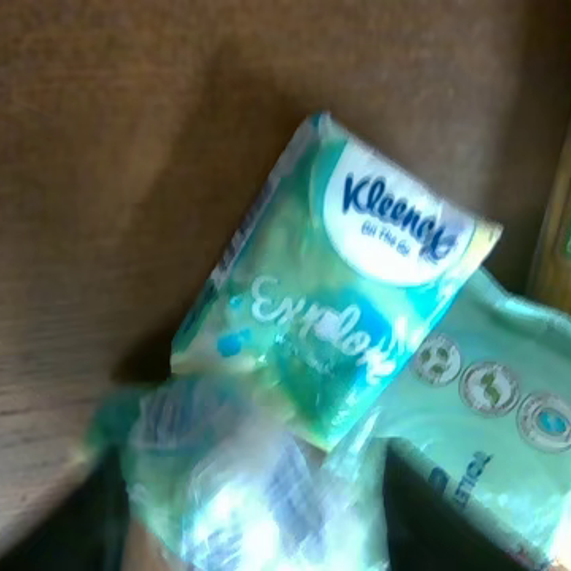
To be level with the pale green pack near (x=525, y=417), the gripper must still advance thirty-five millimetres.
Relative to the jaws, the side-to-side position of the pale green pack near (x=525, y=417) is seventy-one millimetres to the right.
